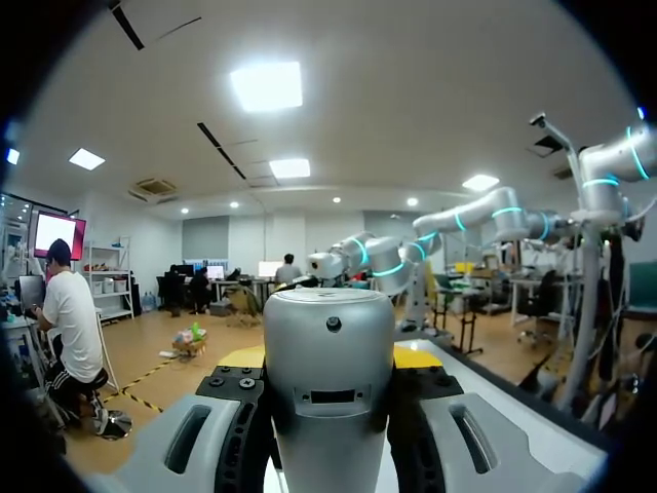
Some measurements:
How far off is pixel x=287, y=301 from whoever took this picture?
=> 0.075 meters
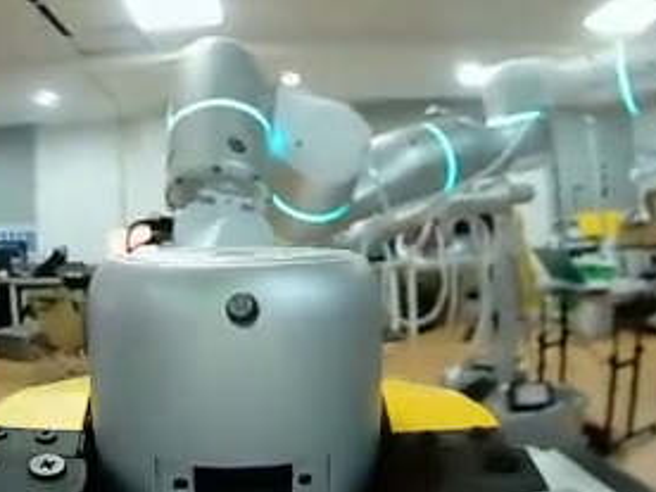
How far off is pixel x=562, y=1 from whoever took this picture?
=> 3.259 meters
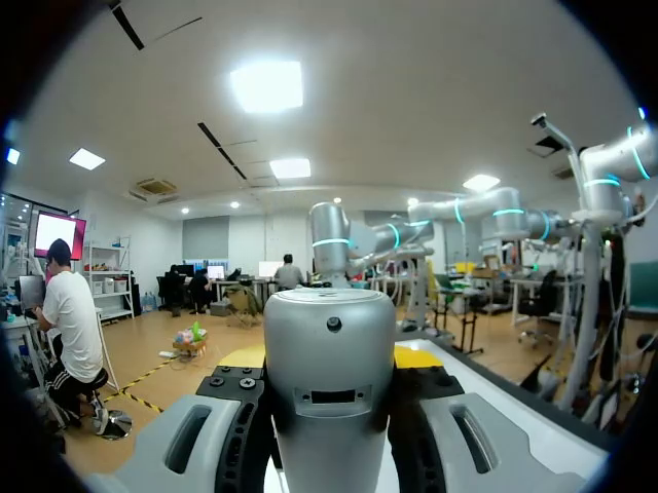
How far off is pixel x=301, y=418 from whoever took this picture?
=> 0.064 meters
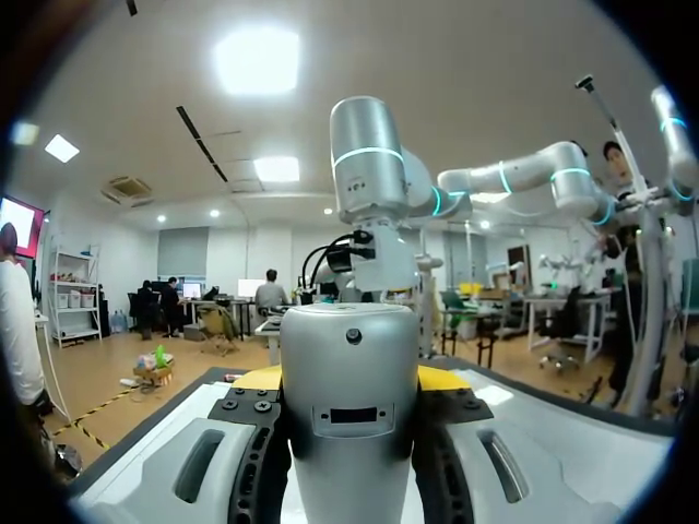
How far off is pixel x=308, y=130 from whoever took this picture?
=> 2.148 meters
